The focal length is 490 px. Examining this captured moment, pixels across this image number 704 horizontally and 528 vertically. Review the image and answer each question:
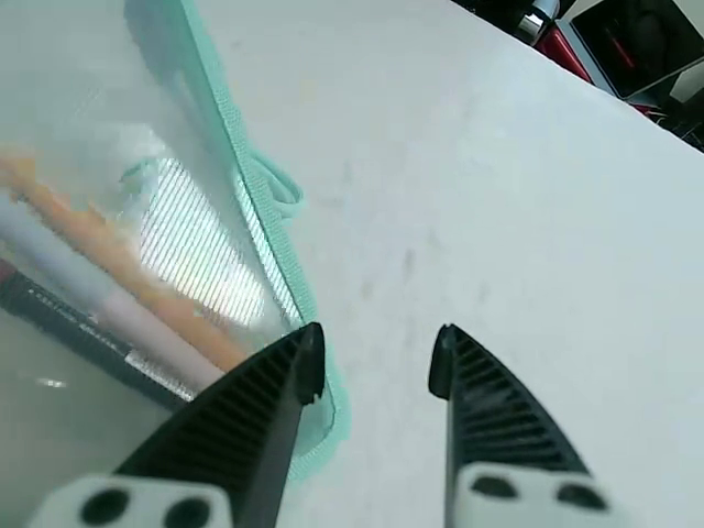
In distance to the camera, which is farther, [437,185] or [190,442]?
[437,185]

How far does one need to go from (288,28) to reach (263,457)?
1.020 ft

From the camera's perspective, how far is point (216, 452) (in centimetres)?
8.6

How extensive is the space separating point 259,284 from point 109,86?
0.432 feet

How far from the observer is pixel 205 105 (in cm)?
27.4

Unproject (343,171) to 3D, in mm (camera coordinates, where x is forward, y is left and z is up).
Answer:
(289, 12, 54)

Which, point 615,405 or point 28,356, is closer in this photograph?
point 28,356

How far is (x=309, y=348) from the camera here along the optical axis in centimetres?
12.6

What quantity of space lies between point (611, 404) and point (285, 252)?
0.655ft

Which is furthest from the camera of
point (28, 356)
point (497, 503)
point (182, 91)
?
point (182, 91)

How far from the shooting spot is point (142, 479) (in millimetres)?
77

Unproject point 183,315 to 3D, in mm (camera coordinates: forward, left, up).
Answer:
(214, 78, -22)

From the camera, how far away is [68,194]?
8.70 inches

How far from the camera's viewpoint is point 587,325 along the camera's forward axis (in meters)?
0.303

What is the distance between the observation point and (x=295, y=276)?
243mm

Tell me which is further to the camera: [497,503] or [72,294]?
[72,294]

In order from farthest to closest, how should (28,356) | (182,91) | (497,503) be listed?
(182,91) > (28,356) > (497,503)

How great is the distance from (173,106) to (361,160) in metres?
0.108

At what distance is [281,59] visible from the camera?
314mm

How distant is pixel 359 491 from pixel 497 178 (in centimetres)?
22.1

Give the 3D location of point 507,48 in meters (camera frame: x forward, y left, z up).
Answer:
(0.420, -0.121, 0.182)

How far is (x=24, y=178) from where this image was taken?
0.710 ft

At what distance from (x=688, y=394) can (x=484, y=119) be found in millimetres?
225
